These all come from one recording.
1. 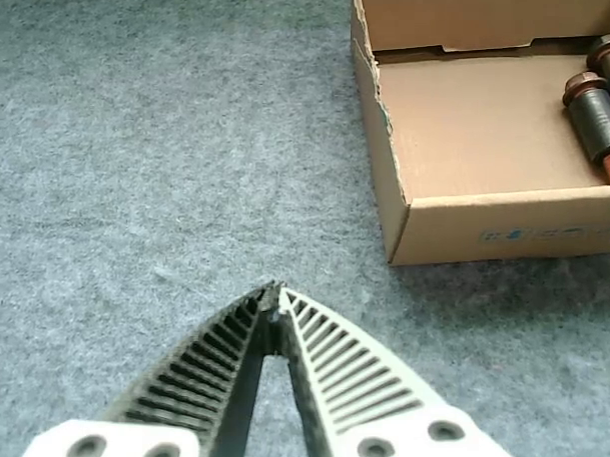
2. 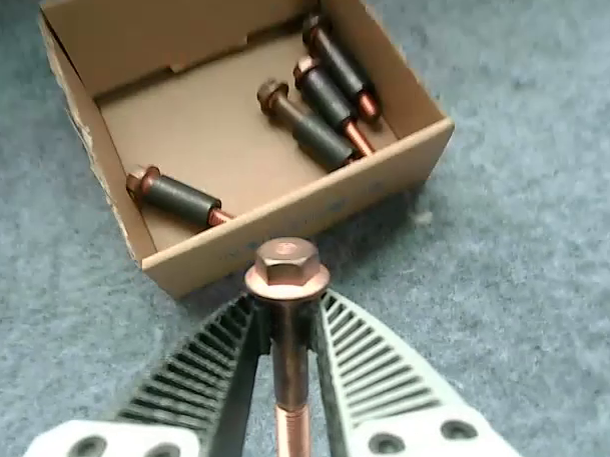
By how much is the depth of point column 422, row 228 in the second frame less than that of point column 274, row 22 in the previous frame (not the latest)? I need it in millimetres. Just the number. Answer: 44
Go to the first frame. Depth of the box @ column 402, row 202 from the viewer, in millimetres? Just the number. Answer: 160
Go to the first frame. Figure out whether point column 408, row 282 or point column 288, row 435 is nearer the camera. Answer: point column 288, row 435
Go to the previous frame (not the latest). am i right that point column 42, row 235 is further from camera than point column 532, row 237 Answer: Yes.
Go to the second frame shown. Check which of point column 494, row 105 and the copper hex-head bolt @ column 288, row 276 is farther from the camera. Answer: point column 494, row 105
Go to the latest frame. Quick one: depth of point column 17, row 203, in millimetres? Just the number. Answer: 245
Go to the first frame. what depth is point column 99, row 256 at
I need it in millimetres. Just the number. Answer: 210
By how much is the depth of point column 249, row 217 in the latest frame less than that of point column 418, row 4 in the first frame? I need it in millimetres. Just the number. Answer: 52
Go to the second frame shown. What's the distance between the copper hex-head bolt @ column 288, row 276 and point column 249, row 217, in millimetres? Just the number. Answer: 73
